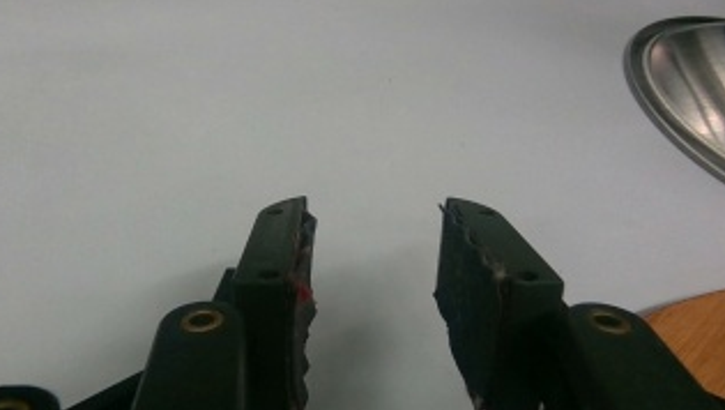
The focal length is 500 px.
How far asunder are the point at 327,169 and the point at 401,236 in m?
0.033

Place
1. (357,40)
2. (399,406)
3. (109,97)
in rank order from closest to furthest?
1. (399,406)
2. (109,97)
3. (357,40)

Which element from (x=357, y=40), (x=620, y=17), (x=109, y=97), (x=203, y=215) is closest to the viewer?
(x=203, y=215)

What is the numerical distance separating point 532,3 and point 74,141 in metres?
0.214

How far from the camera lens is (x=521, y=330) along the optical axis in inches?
2.94

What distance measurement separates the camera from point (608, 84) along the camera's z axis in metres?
0.215

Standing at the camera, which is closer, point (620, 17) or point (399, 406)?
point (399, 406)

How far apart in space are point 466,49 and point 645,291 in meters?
0.119

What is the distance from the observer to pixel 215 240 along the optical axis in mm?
135

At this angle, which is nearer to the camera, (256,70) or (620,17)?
(256,70)

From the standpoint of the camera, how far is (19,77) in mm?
165

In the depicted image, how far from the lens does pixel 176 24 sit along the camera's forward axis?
19.8 cm

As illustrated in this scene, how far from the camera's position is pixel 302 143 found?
165 millimetres

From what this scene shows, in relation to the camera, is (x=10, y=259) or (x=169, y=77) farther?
(x=169, y=77)

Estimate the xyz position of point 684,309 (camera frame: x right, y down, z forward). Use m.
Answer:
(0.085, 0.028, 0.137)

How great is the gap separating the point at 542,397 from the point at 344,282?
0.068 meters

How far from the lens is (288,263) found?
0.074 metres

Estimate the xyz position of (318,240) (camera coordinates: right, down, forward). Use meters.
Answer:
(-0.013, 0.010, 0.141)

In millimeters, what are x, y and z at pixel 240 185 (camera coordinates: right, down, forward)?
(-37, -6, 150)

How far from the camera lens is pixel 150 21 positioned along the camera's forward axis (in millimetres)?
196

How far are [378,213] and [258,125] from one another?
0.052m

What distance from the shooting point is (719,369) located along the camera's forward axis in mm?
126

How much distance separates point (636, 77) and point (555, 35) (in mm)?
40
